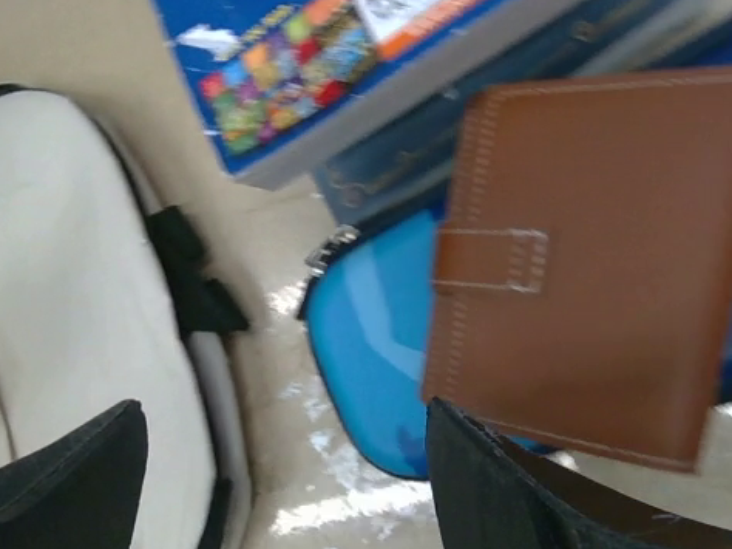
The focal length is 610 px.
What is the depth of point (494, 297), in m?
0.184
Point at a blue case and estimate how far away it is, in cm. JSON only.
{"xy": [365, 313], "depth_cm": 22.2}
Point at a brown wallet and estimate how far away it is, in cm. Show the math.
Pixel: (589, 243)
Endpoints: (549, 445), (628, 74)
Size in the image = √((628 - 549)² + (445 - 74)²) = 379 px
Actual size ≈ 10.6 cm
Distance = focal length · actual size / size in the image = 610 · 10.6 / 379 = 17.1 cm
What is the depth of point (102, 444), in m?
0.114
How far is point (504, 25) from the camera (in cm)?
16.2
